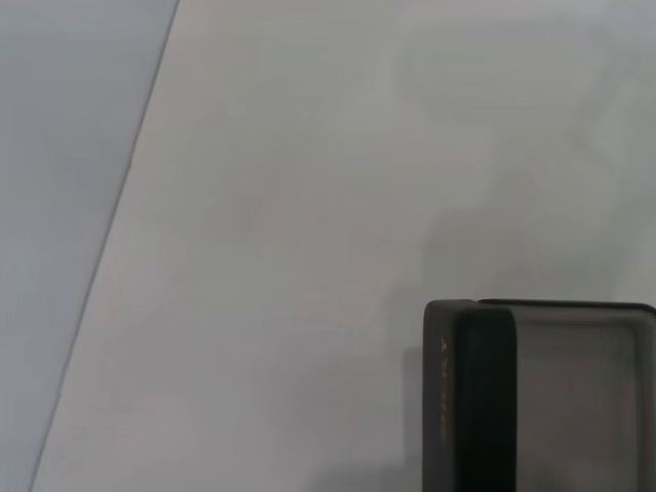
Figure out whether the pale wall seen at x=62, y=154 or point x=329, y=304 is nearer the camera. point x=329, y=304
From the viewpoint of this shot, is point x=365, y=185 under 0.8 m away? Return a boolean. true
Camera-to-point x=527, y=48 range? approx. 0.333 m
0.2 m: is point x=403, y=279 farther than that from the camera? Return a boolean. true
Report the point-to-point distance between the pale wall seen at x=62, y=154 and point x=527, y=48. approx. 0.279 m
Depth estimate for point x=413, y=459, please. approx. 0.295 m
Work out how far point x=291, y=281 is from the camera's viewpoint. approx. 0.348 m
